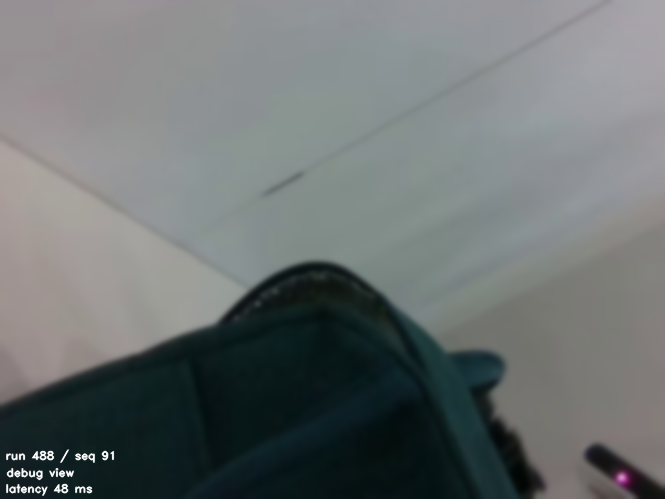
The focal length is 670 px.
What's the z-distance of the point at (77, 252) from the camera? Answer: Approximately 47.4 cm.
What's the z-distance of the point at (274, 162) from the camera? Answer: That's 61.4 cm.
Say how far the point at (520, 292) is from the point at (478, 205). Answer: Just about 68.9 cm.
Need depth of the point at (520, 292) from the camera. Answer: Depth: 156.4 cm.
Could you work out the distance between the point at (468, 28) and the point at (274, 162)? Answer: Roughly 20.1 cm in a straight line.
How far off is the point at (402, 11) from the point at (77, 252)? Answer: Around 29.2 cm, point to point.
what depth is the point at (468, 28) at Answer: About 55.3 cm.
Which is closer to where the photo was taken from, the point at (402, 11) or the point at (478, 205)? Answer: The point at (402, 11) sits closer.
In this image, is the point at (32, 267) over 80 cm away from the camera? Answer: no
